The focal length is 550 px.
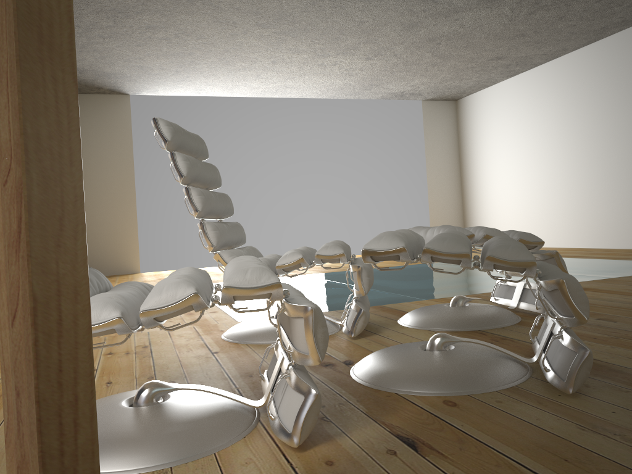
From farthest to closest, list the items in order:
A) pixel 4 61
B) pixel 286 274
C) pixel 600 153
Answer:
pixel 600 153 > pixel 286 274 > pixel 4 61

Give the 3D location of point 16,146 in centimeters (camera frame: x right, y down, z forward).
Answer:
(-33, -8, 60)

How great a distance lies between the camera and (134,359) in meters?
2.11

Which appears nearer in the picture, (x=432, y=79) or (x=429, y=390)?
(x=429, y=390)

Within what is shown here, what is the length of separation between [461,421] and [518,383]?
332 millimetres

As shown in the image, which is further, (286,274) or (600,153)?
(600,153)

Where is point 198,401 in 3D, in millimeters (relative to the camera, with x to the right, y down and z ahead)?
(-287, 441, 1335)

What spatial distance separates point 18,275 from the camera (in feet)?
1.97

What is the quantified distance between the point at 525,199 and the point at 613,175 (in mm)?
1507

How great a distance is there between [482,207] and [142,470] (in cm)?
820

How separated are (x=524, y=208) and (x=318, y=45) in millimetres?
3862

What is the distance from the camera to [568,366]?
137 centimetres

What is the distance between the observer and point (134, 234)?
7.47 meters

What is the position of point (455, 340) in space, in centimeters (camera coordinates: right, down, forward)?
(43, 37, 167)

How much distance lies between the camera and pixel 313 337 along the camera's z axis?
1131 mm

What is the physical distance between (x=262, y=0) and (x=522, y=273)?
3995mm

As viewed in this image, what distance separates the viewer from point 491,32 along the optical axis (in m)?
5.91

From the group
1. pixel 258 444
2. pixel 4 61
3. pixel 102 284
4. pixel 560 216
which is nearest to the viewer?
pixel 4 61

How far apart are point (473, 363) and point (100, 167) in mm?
6789

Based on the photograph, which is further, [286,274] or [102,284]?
[286,274]

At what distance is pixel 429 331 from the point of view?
229 cm

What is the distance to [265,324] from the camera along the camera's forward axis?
2.38m

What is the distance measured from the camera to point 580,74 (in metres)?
6.71
